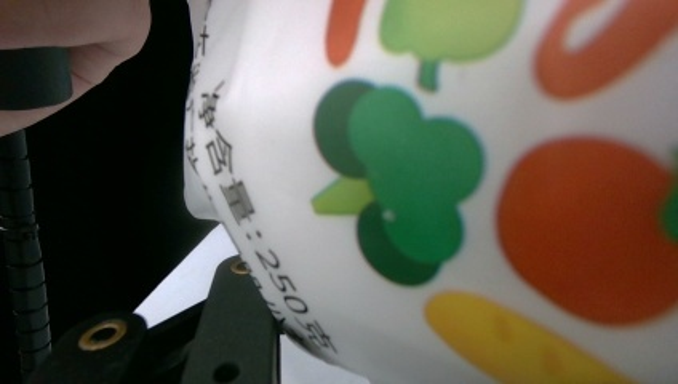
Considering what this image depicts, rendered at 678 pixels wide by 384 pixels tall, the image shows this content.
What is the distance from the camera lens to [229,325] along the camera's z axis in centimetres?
7.3

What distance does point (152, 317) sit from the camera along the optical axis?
0.332 m

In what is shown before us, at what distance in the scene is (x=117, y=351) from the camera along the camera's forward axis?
66 mm

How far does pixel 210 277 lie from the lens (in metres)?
0.324

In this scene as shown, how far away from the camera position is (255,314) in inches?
3.00

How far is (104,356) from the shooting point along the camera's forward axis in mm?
65
